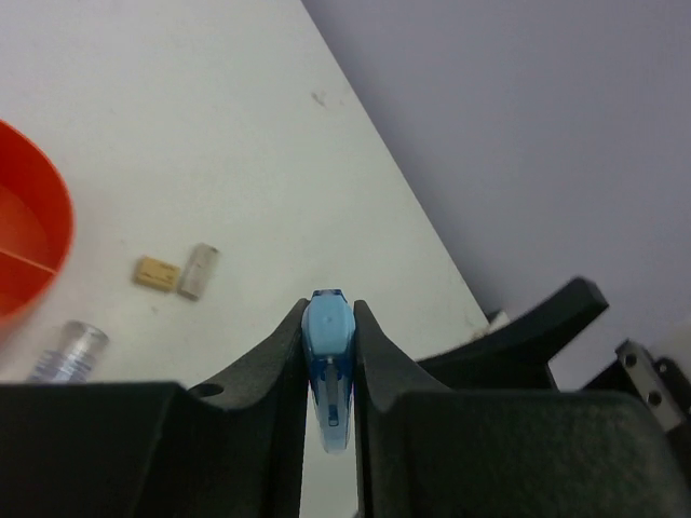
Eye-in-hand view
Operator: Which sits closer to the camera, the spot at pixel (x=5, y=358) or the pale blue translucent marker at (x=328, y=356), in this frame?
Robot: the pale blue translucent marker at (x=328, y=356)
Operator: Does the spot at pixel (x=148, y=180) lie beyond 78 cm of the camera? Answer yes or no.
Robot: no
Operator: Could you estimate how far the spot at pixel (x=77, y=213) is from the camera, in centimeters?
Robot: 34.5 cm
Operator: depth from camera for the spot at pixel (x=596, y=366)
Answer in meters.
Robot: 0.667 m
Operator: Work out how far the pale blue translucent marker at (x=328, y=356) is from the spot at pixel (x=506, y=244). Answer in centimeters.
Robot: 62.2 cm
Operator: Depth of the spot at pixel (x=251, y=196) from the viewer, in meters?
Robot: 0.471 m
